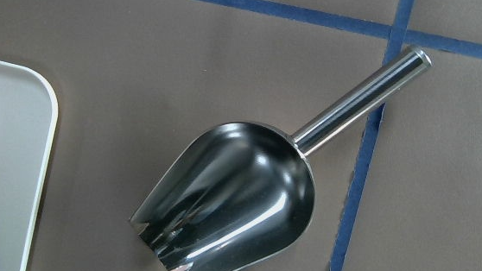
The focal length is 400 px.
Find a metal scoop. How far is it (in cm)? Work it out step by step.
Location: (231, 203)
Edge pixels: (158, 257), (423, 52)
Span in pixels = √((423 - 158)² + (257 - 52)²) = 335 px
Physical span ≈ 24.0 cm
Depth = focal length · physical span / span in pixels = 400 · 24.0 / 335 = 28.7 cm
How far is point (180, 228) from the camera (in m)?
0.304
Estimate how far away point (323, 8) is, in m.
0.299
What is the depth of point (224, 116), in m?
0.313
